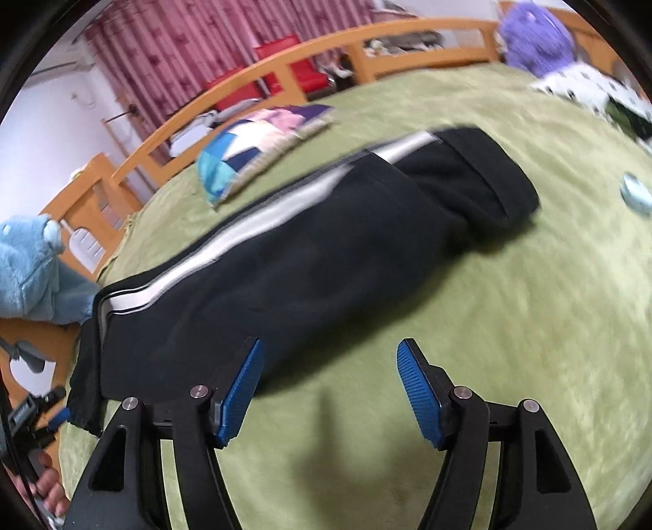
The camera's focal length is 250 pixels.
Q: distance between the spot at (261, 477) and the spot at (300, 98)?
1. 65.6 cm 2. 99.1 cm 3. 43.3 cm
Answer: 2.
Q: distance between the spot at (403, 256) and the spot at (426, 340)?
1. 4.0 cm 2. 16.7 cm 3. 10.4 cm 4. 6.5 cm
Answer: 4.
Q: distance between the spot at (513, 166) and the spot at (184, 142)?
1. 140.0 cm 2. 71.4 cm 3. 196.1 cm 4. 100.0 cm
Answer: 3.
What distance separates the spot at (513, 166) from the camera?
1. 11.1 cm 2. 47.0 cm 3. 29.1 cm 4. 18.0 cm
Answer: 4.
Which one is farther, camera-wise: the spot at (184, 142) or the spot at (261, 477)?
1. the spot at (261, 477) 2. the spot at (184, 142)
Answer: 2.
